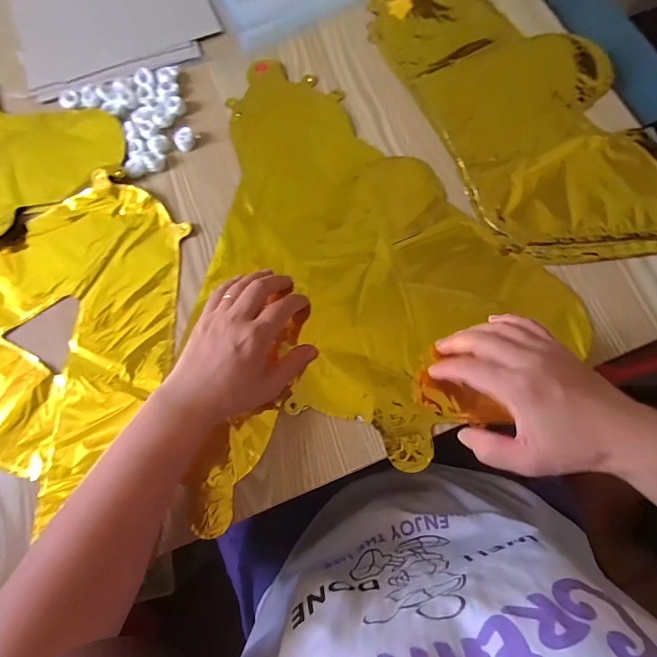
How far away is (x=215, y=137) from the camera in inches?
16.70

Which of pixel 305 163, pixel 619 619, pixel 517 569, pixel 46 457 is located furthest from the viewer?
pixel 305 163

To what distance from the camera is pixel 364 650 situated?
0.678ft

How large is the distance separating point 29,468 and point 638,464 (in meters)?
0.47

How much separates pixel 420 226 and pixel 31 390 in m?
0.40

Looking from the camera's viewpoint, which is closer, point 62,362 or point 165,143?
point 62,362

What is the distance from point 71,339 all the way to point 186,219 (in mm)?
161

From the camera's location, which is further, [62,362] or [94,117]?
[94,117]

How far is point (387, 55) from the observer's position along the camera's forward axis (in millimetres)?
450

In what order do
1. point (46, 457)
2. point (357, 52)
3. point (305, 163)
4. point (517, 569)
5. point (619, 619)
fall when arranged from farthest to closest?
point (357, 52) > point (305, 163) > point (46, 457) > point (517, 569) > point (619, 619)

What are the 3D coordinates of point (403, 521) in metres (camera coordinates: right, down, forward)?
(0.074, 0.190, 0.377)

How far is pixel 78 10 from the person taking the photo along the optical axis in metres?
0.47

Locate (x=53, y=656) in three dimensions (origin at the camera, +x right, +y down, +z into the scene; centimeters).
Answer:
(-16.0, 19.0, 22.3)

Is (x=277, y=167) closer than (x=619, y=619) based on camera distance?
No

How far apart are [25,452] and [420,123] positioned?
0.50 metres

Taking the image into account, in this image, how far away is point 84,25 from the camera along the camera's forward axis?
0.47m

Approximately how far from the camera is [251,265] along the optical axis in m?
0.38

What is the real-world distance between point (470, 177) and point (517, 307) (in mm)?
144

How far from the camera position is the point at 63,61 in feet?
1.50

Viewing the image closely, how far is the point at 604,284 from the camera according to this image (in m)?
0.36

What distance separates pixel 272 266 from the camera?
38.0 cm

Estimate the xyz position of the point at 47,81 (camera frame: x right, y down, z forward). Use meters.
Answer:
(-0.332, -0.292, 0.454)

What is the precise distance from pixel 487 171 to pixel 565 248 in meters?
0.11
